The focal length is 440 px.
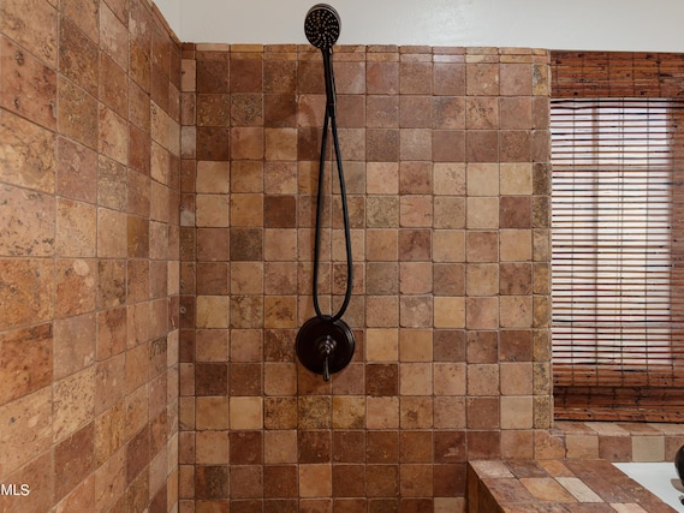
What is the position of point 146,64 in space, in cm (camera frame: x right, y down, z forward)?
(-45, -44, 99)

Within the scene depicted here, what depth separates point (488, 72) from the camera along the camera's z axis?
49.3 inches

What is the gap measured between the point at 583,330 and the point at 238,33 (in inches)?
52.2

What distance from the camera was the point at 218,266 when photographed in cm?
121

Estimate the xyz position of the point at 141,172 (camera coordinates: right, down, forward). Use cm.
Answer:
(-45, -19, 98)

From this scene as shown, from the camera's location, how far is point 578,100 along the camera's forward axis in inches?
52.9

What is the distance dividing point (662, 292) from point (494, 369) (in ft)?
1.92

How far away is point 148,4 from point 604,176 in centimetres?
132

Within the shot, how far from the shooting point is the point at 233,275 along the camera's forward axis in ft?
3.99

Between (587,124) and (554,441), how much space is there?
928mm

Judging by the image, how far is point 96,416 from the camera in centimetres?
79

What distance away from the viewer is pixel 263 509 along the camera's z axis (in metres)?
1.21

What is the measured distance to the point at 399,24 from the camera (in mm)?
1260

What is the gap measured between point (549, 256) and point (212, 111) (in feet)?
3.36

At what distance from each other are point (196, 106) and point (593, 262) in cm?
124

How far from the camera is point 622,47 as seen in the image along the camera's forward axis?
130 cm

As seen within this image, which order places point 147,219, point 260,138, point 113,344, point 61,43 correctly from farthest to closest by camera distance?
point 260,138 → point 147,219 → point 113,344 → point 61,43

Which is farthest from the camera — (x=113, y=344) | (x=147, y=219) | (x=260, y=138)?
(x=260, y=138)

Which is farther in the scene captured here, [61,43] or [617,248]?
[617,248]

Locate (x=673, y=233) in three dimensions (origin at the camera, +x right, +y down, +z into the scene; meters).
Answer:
(0.99, -0.07, 1.35)

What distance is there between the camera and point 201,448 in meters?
1.21

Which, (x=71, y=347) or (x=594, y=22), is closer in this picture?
(x=71, y=347)

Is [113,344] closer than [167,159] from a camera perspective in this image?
Yes
